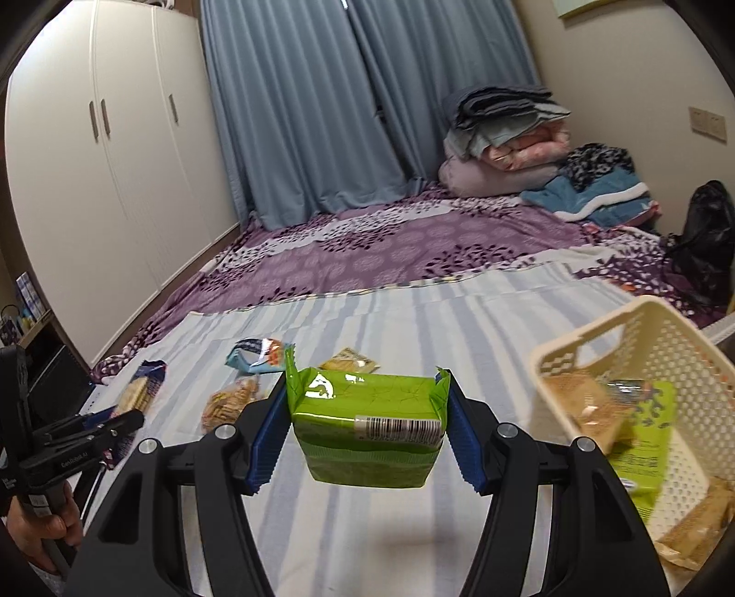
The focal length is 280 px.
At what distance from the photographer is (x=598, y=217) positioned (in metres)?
0.73

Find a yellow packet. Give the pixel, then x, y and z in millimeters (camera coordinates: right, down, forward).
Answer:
(349,360), at (-23, 78, 378)

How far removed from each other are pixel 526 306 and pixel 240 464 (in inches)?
18.22

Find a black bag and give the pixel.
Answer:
[707,234]

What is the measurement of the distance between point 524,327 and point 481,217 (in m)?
0.74

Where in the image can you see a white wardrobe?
(92, 160)

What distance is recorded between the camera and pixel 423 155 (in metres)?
1.35

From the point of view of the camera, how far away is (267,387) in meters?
0.39

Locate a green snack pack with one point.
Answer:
(367, 429)

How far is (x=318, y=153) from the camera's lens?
1334mm

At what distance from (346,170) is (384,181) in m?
0.21

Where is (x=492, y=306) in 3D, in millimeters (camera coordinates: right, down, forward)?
(212, 5, 445)

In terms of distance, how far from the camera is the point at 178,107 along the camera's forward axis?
910mm

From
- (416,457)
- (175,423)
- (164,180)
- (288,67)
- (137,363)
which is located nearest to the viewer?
(416,457)

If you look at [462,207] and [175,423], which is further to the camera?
[462,207]

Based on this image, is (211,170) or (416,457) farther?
(211,170)

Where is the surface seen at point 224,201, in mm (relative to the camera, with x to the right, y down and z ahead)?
(-780, -560, 1350)

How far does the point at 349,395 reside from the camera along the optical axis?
0.314ft

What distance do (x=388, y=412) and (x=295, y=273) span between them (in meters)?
0.88

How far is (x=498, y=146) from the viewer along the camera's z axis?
3.201ft

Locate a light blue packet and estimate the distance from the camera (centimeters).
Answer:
(255, 353), 43.2 centimeters

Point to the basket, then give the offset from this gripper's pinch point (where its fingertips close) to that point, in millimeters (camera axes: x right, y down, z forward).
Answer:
(597,330), offset (193, -13, 49)

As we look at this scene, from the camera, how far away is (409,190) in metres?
1.38
